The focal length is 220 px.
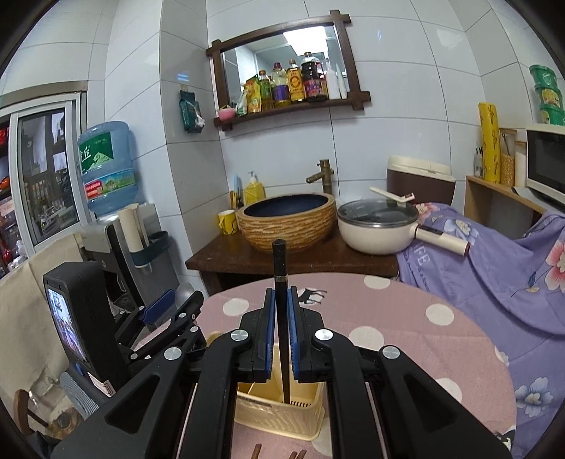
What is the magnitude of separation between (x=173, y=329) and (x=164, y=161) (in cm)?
80.6

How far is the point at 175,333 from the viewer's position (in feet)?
0.493

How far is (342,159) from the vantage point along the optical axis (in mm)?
942

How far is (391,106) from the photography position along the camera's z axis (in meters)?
0.766

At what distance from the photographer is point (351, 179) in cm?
96.6

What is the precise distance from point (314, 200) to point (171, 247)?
2.260ft

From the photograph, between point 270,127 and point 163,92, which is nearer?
point 163,92

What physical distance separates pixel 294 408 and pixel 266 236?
59.3 cm

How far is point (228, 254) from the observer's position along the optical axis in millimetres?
830

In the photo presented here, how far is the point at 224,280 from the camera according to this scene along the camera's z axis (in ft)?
2.826

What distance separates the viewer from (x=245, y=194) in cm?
106.9

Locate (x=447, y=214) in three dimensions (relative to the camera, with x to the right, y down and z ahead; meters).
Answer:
(0.547, -0.077, 0.562)

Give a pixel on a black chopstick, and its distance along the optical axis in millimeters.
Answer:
(281,268), 121 millimeters

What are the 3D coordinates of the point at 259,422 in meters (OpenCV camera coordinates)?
(-0.030, 0.243, 0.207)

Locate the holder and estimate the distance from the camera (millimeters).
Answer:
(279, 416), 166 millimeters

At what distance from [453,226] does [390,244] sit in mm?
214

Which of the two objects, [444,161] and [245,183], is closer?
[444,161]

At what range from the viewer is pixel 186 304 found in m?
0.193

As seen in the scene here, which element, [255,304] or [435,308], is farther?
[255,304]
